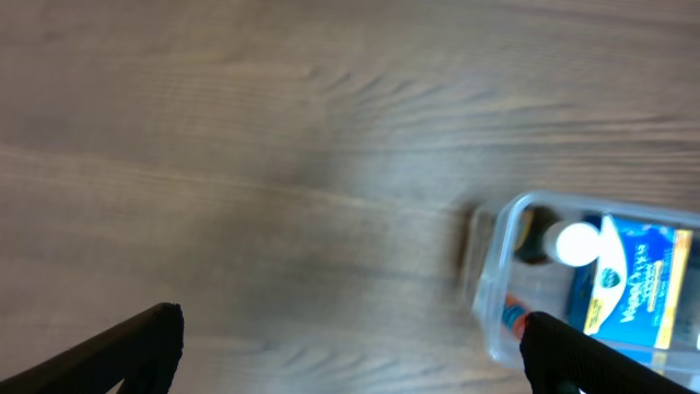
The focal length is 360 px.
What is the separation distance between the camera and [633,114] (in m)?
0.36

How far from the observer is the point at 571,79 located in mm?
356

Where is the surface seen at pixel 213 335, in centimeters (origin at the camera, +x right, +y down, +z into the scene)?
(-14.1, 14.1, 36.2)

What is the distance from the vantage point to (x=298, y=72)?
357 millimetres

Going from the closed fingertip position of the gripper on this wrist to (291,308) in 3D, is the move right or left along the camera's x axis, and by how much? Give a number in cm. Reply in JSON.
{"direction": "left", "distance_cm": 6.0}

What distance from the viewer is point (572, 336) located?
0.08m

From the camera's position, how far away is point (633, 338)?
325 millimetres

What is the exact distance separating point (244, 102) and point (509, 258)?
0.28 m

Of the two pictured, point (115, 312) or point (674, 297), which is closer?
point (674, 297)

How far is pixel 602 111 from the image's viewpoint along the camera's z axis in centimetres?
35.7

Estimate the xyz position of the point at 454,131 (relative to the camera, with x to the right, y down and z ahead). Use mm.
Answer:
(104, -66, 358)

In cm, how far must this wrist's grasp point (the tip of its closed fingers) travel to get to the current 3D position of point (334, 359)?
29.8

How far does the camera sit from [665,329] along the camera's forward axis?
0.32 m

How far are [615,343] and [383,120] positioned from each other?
0.987ft

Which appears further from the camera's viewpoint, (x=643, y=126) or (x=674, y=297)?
(x=643, y=126)

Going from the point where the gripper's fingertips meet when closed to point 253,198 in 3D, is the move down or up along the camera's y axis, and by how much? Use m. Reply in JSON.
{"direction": "up", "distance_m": 0.033}

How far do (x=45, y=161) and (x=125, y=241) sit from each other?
115 mm

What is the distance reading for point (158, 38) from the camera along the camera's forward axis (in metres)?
0.36

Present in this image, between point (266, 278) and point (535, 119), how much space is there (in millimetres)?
316

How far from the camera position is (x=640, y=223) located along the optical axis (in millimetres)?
327

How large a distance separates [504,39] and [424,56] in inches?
3.25

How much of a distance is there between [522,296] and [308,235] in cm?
22.6

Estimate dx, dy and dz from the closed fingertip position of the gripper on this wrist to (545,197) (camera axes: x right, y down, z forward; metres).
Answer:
(0.143, -0.034, 0.163)

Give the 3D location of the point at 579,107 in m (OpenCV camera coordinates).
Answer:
(0.231, -0.091, 0.357)
